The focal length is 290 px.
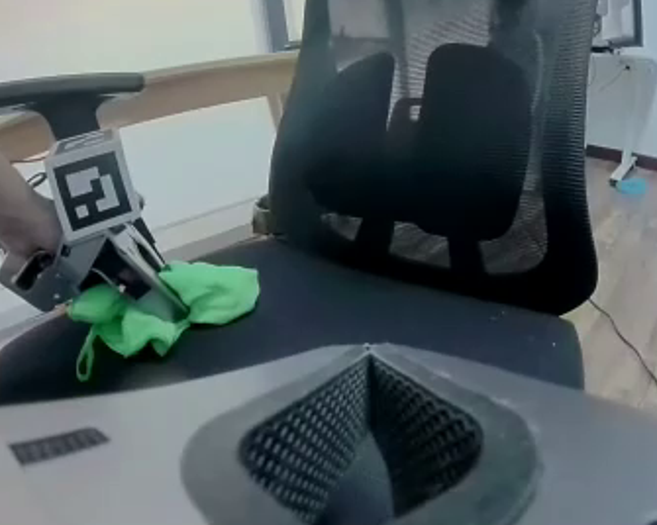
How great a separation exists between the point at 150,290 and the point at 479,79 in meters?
0.410

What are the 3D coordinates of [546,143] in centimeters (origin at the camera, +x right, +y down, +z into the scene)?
(21.2, -11.0, 22.4)

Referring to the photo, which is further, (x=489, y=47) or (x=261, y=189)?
(x=261, y=189)

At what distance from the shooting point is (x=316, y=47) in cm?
40.0

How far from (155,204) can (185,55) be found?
2.598 ft

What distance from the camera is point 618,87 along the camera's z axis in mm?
1131

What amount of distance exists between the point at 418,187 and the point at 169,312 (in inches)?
12.39

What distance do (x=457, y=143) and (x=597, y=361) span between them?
26.41 inches

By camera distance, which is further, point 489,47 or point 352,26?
point 352,26

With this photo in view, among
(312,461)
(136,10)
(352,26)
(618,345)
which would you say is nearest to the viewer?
(312,461)

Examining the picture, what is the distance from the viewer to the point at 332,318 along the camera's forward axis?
0.312 m

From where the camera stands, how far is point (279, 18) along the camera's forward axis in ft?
4.119

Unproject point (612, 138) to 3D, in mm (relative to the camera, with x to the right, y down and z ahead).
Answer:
(1965, -784, 1350)

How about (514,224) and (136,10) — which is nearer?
(514,224)

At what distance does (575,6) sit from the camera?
0.164 metres

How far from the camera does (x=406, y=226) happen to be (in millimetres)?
386

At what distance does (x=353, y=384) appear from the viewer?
0.099m

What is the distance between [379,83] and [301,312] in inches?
12.14

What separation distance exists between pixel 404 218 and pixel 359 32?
28.8 centimetres

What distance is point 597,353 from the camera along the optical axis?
21.67 inches

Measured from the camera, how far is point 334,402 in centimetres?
9.0

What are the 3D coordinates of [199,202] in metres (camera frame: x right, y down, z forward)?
(-0.732, -0.313, 1.598)

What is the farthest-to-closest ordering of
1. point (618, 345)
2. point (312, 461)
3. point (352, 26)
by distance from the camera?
point (618, 345)
point (352, 26)
point (312, 461)
